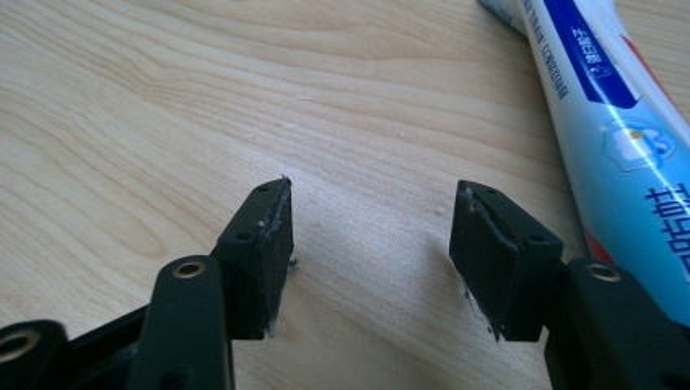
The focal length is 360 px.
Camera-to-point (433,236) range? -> Point (433,236) sits 5 inches from the camera.
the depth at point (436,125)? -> Along the camera's viewing axis, point (436,125) is 5 inches out.
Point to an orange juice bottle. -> No orange juice bottle in view, so I can't say.
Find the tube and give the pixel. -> (619,138)
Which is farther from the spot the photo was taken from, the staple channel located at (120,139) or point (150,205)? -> I'd need a view that shows the staple channel, and this one doesn't.
